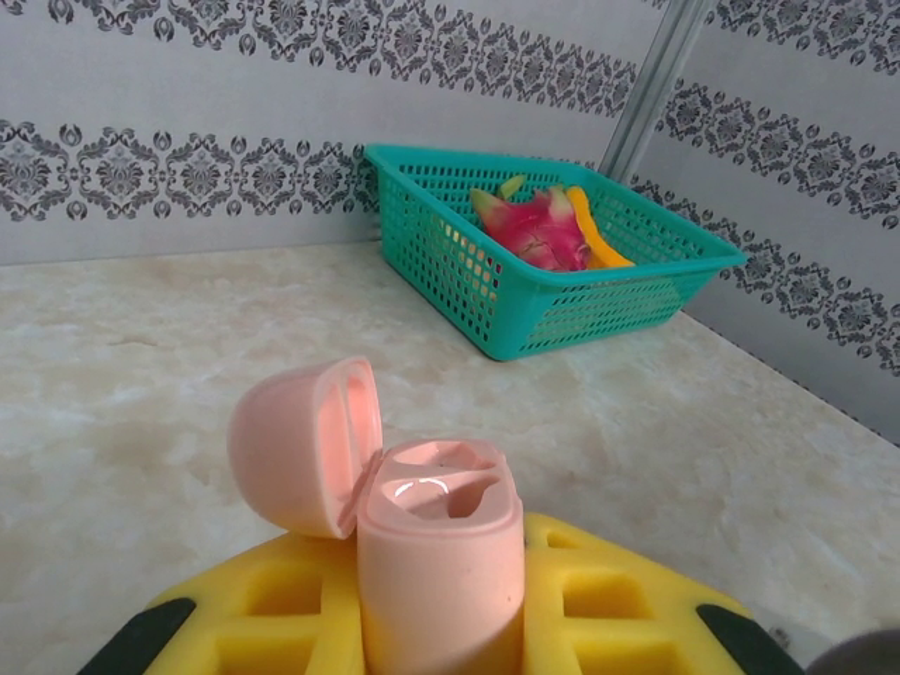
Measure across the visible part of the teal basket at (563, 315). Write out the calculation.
True size ~ 34.2 cm
Edge pixels: (382, 246), (711, 278)
Apparent size = sqrt((711 - 382)**2 + (278 - 246)**2) = 331 px
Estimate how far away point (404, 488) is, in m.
0.07
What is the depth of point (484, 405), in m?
0.42
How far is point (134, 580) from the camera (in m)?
0.24
